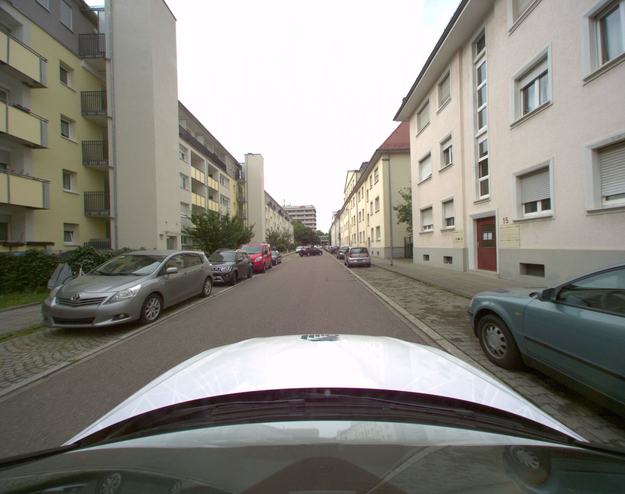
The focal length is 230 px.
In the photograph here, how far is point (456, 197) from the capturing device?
427 inches

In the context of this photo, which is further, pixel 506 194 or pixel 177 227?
pixel 177 227

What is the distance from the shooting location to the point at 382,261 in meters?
19.3

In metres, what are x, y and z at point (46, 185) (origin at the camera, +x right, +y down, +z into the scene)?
(-12.32, -2.71, 10.67)

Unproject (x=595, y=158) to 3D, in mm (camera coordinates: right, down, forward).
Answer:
(6623, -2037, 5550)

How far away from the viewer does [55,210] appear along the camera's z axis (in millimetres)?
11582

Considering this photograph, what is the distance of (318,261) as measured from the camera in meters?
23.5

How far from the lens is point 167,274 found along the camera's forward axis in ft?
19.3

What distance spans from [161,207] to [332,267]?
36.7 ft

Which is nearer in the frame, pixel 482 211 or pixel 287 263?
pixel 482 211

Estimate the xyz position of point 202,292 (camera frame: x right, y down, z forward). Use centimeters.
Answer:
(-383, 155, 780)

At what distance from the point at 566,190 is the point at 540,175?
3.63 feet

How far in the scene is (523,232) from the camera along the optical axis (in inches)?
291

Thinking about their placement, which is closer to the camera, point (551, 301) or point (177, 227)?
point (551, 301)

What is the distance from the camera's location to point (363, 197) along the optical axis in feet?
106

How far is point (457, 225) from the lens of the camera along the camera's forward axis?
10.9m

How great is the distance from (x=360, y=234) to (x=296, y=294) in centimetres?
2997

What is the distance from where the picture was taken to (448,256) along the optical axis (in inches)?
468

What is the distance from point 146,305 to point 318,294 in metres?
4.42

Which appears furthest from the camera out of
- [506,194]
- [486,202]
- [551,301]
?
[486,202]

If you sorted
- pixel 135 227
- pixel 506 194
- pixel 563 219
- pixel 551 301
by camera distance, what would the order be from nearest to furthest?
pixel 551 301 → pixel 563 219 → pixel 506 194 → pixel 135 227

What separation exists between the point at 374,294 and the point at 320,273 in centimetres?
593

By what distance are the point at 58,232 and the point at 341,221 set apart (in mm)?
59132
